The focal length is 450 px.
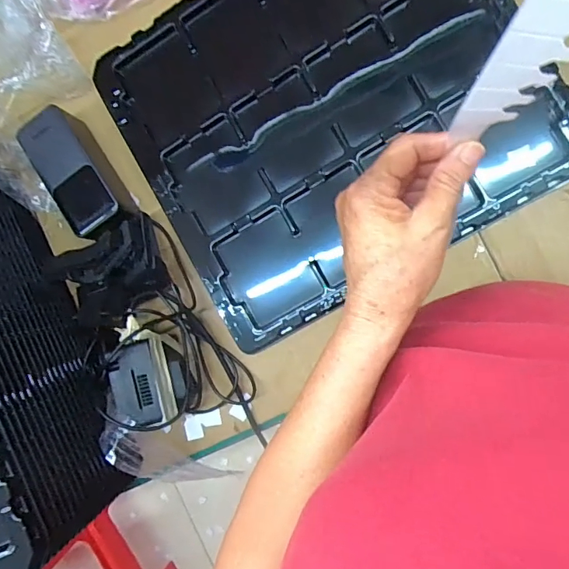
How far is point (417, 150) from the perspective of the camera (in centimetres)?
26.1

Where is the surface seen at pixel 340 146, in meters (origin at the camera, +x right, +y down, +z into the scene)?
(0.053, -0.132, 0.430)

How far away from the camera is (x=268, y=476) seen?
28.3cm

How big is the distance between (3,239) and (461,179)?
1.312 ft

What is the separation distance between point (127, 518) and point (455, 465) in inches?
52.45

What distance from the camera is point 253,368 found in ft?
1.527

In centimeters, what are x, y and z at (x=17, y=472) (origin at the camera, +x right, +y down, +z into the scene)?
(-20.2, 14.2, 34.1)

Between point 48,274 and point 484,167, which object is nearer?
point 484,167

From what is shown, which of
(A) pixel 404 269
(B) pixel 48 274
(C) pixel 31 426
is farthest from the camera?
(B) pixel 48 274

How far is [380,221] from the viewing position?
10.03 inches

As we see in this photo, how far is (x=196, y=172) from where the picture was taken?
45.2cm

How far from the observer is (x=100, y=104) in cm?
47.1

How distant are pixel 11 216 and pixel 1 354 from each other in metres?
0.147

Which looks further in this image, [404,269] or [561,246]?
[561,246]

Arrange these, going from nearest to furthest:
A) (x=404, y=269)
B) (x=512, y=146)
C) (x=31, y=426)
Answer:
(x=404, y=269)
(x=31, y=426)
(x=512, y=146)

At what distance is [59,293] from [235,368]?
7.65 inches

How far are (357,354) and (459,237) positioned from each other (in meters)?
0.204

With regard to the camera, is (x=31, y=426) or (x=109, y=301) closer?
(x=31, y=426)

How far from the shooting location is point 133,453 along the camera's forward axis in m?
0.413

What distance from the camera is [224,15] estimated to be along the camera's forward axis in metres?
0.434

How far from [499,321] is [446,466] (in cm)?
13.2

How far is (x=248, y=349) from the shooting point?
44.3 centimetres

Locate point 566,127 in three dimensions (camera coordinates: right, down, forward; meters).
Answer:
(0.244, -0.135, 0.389)
